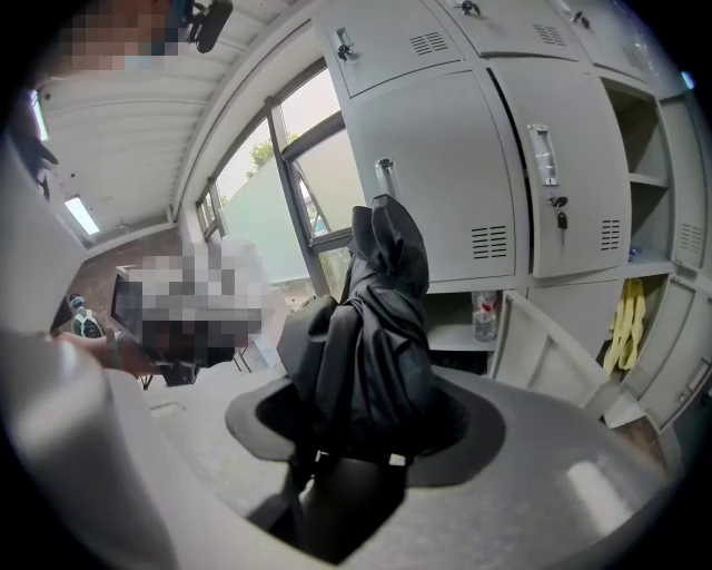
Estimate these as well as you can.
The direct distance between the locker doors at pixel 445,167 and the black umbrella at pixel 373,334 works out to 34 cm.
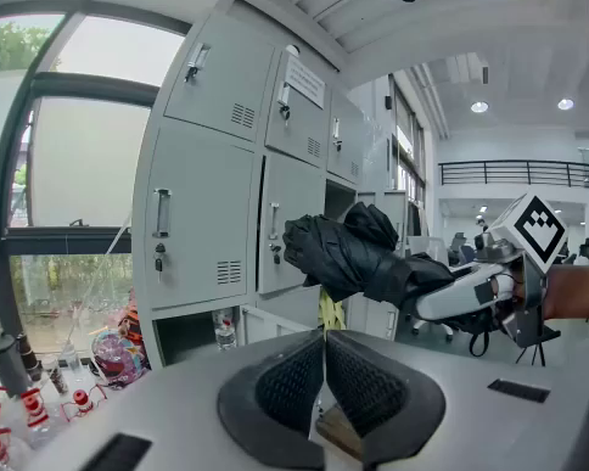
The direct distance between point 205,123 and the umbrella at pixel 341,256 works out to 49 cm.
